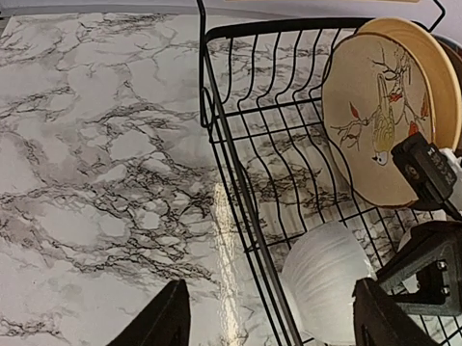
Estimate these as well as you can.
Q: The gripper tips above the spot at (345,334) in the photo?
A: yes
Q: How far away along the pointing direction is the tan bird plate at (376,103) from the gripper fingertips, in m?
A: 0.272
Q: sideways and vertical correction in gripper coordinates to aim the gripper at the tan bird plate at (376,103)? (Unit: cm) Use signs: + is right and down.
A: (12.0, 3.3)
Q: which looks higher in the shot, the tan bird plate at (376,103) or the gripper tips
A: the tan bird plate at (376,103)
